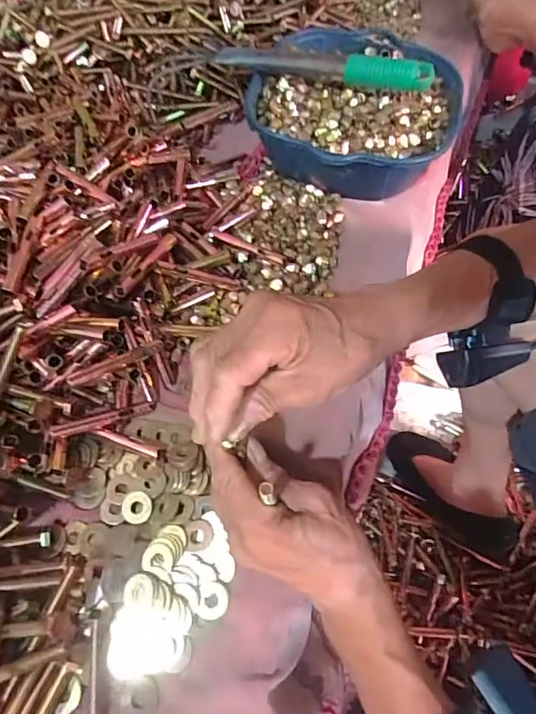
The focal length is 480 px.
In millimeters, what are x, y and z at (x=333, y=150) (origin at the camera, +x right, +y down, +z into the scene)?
(70, -219, 510)

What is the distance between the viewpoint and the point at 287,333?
27.1 centimetres

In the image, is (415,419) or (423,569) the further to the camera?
(415,419)

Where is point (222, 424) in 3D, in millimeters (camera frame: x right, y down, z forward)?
(-26, 39, 277)

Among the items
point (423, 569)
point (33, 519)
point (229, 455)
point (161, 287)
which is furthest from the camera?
point (423, 569)

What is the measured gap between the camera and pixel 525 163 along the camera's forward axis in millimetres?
672

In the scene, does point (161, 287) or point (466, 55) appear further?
point (466, 55)

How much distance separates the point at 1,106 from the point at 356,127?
487 millimetres

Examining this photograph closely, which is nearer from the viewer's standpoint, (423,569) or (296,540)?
(296,540)

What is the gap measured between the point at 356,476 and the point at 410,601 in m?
0.298

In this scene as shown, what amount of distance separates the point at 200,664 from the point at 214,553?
72mm

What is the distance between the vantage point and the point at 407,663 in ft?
0.913

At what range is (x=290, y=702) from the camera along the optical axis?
398mm

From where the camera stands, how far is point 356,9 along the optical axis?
76.7 centimetres

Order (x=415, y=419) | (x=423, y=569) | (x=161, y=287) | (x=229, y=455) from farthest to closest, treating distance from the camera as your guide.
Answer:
(x=415, y=419)
(x=423, y=569)
(x=161, y=287)
(x=229, y=455)

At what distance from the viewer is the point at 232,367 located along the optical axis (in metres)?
0.269

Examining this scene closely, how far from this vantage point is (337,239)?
1.705 ft

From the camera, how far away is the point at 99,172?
0.481 metres

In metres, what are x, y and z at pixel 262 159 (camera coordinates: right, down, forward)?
(-0.007, -0.243, 0.592)

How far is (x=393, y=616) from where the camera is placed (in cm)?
29.5

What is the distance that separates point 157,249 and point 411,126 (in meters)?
0.305

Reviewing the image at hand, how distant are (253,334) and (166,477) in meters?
0.186

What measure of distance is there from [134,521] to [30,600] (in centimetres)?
8.6
